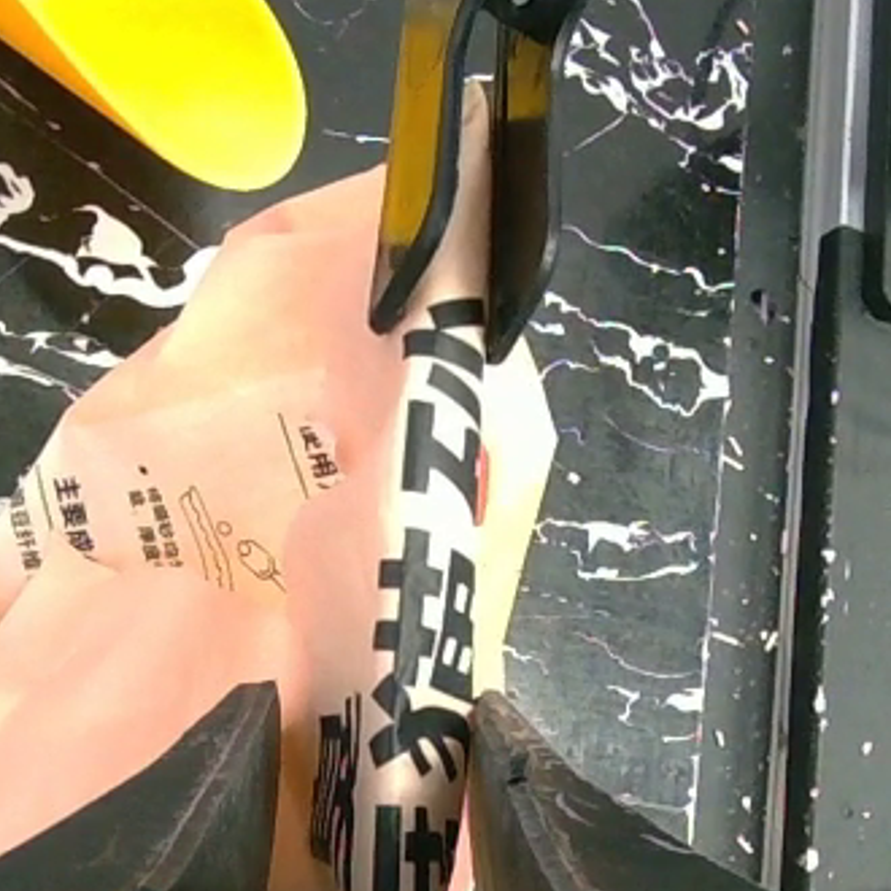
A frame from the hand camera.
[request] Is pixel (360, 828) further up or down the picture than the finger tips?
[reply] Down.
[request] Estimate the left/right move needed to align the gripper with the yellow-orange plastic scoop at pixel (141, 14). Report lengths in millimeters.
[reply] 62mm to the left.
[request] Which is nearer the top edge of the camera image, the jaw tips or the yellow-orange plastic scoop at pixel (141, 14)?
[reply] The yellow-orange plastic scoop at pixel (141, 14).
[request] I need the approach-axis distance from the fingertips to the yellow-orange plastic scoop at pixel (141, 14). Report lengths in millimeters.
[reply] 207mm.
